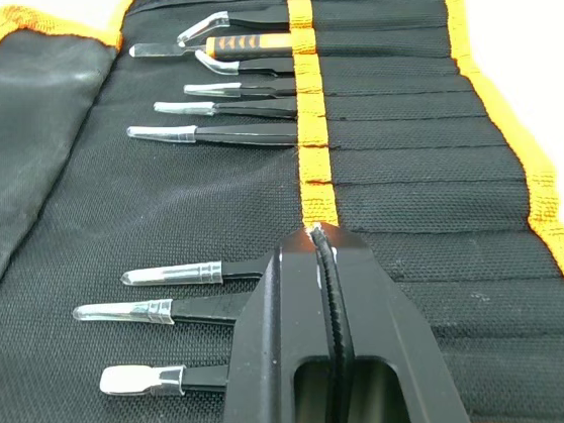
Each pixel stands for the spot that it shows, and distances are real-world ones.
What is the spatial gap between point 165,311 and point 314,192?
0.190 ft

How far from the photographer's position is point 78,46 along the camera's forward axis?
181 millimetres

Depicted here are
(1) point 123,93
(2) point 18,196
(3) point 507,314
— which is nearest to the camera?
(3) point 507,314

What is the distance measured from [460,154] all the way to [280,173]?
62 mm

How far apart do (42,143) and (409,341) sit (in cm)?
14.6

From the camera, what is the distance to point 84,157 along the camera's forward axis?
0.15 meters

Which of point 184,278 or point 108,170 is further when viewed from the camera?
point 108,170

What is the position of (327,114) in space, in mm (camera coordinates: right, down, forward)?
(18, -37, 153)

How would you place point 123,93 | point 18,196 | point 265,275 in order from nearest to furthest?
1. point 265,275
2. point 18,196
3. point 123,93

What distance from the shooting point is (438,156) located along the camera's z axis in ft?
0.45

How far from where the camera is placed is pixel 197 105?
0.16 meters

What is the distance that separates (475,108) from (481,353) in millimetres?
99

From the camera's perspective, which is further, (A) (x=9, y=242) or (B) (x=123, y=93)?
(B) (x=123, y=93)

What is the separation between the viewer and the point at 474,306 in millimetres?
103

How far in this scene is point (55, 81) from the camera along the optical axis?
0.539ft

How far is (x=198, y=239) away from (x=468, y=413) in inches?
3.29

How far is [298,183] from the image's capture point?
132 mm

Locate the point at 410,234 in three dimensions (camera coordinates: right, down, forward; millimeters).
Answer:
(39, 7, 120)

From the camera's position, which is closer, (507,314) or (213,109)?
(507,314)

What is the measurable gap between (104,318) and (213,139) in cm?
7.2

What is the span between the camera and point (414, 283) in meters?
0.11

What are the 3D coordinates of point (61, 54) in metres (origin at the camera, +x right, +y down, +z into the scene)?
(-0.100, -0.072, 0.176)

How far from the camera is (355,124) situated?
0.489 ft
